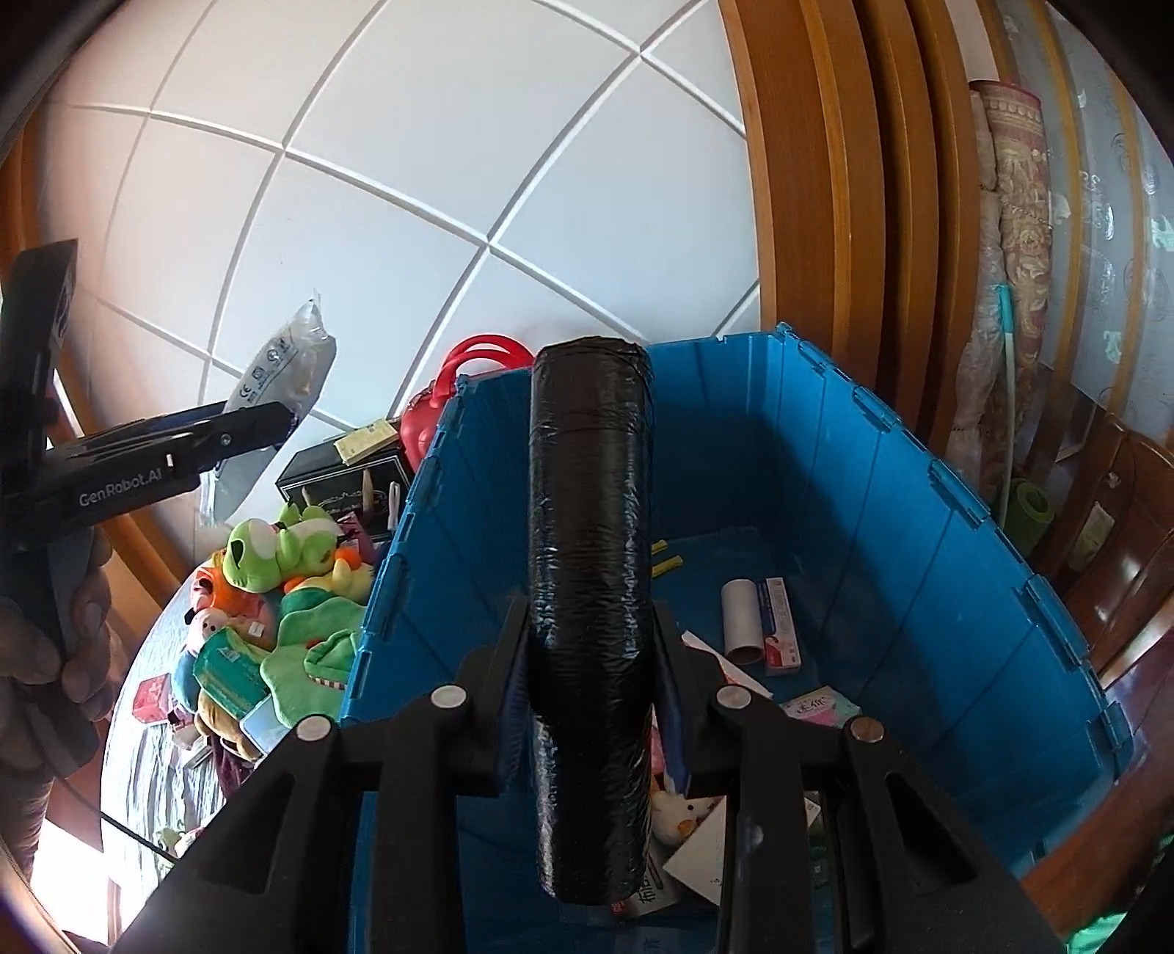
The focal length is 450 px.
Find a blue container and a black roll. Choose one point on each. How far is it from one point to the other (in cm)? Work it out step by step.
Blue container: at (918, 514), depth: about 25.5 cm
Black roll: at (591, 588), depth: about 10.4 cm
Gap across the image: about 23.0 cm
Depth gap = 25.5 - 10.4 = 15.1 cm
Distance = sqrt(gap across the image^2 + depth gap^2) = sqrt(23.0^2 + 15.1^2) = 27.5 cm
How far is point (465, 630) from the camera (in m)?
0.302
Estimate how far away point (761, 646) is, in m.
0.438
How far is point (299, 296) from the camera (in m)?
0.559
